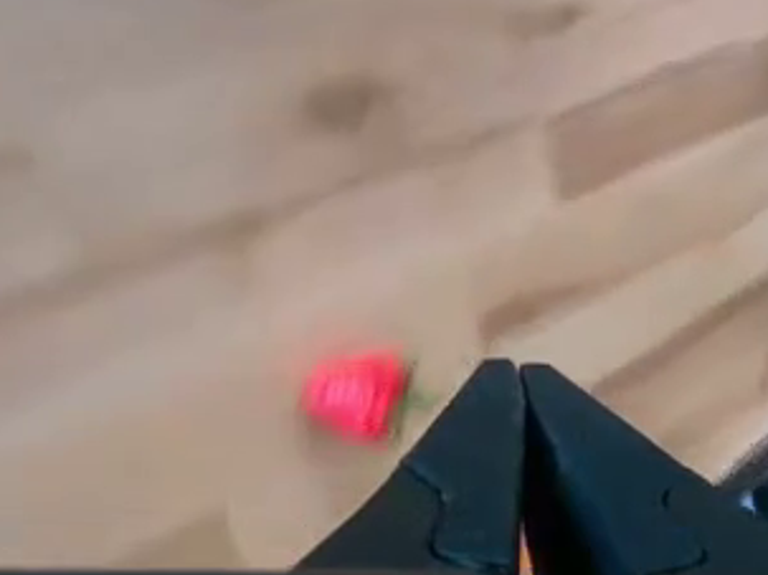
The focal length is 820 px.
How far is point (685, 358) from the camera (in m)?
0.435
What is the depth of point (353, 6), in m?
0.307
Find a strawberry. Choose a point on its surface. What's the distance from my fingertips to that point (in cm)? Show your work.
Where the fingertips would meet: pixel (509, 403), depth ≈ 11.0 cm
Strawberry: pixel (356, 398), depth ≈ 28.5 cm
Ahead = object depth - fingertip depth = 28.5 - 11.0 = 17.5 cm
Right of the fingertips ≈ -3.7 cm
Down from the fingertips ≈ 2.9 cm
Total distance = √(ahead² + right² + down²) = √(17.5² + (-3.7)² + 2.9²) = 18.1 cm
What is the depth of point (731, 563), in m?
0.057
